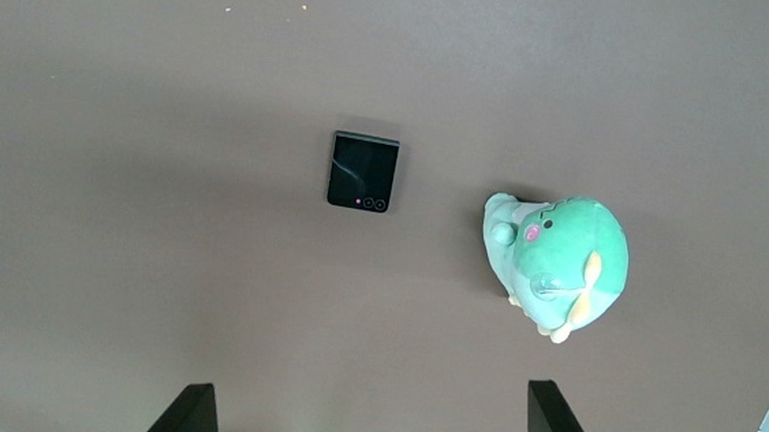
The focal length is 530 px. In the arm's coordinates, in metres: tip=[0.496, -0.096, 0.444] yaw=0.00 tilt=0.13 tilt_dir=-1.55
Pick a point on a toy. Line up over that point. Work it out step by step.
Toy: at (557, 254)
Where the gripper would land: (392, 157)
Error right in the picture: about 0.143 m
Error up in the picture: about -0.061 m
Picture right, in the arm's axes = (cos(yaw), sin(yaw)) = (cos(0.00), sin(0.00)) = (1.000, 0.000)
Picture up, in the arm's axes = (-sin(yaw), cos(yaw)) = (0.000, 1.000)
Move = error right * picture right + error up * picture up = 0.143 * (1.000, 0.000) + (-0.061) * (0.000, 1.000) = (0.143, -0.061) m
Target = tip + move = (0.496, -0.096) + (0.143, -0.061) = (0.639, -0.157) m
Length of the move = sqrt(0.143^2 + (-0.061)^2) = 0.155 m
Lined up before the move (within 0.02 m)? 0.155 >= 0.02, so no
